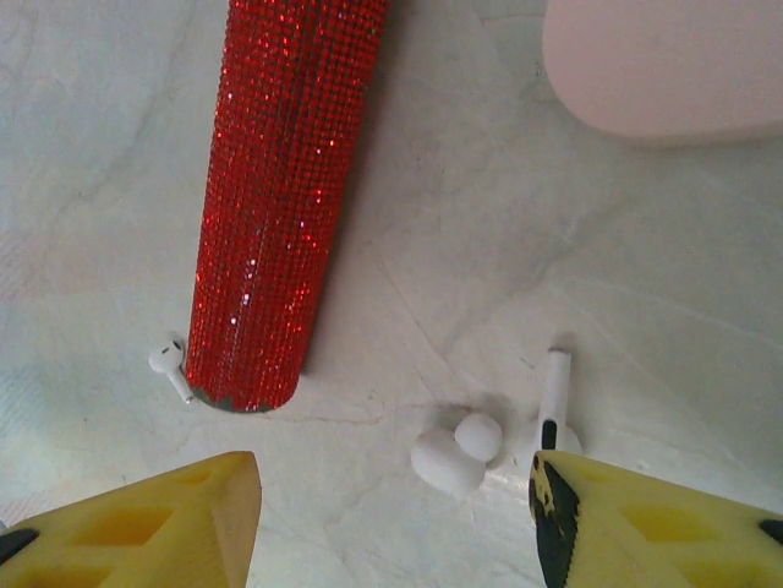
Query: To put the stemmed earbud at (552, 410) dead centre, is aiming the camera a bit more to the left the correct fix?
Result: No
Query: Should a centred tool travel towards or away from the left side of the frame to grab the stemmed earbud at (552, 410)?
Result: Away from
